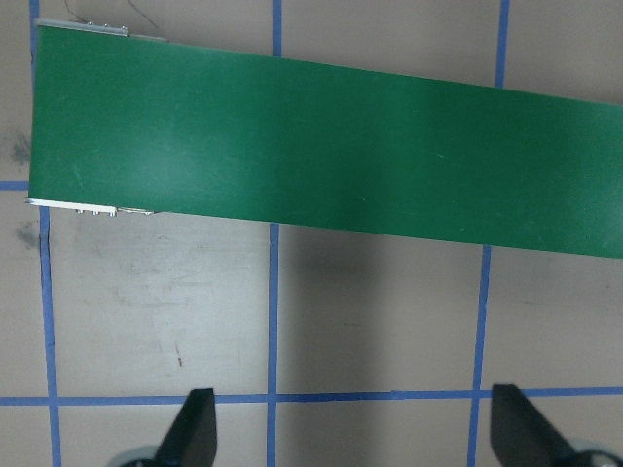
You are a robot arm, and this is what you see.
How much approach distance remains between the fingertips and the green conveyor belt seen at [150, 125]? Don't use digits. Twenty-six centimetres
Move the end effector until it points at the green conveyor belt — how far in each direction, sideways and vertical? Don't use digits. Left sixteen centimetres, up thirteen centimetres
